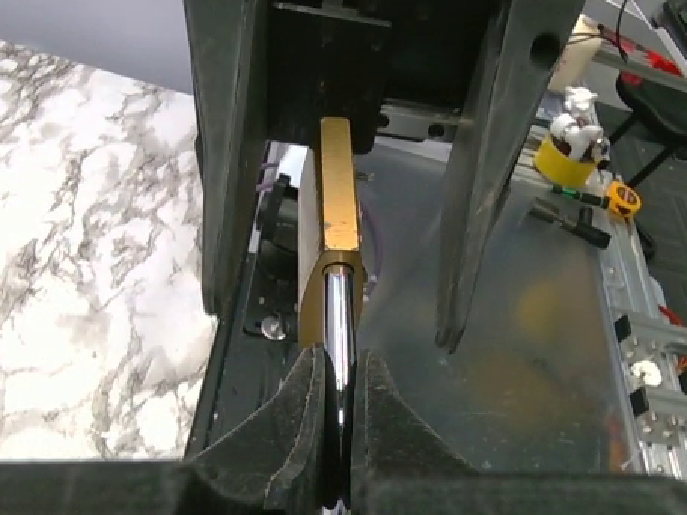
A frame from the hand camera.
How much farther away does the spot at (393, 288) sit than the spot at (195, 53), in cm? Relative to the spot at (195, 53), the spot at (393, 288) is further back by 58 cm.
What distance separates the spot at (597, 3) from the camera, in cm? The image puts the spot at (597, 3) at a depth of 72 cm.
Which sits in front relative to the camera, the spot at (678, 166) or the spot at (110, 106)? Weighing the spot at (678, 166) against the spot at (110, 106) for camera distance, the nearer is the spot at (110, 106).
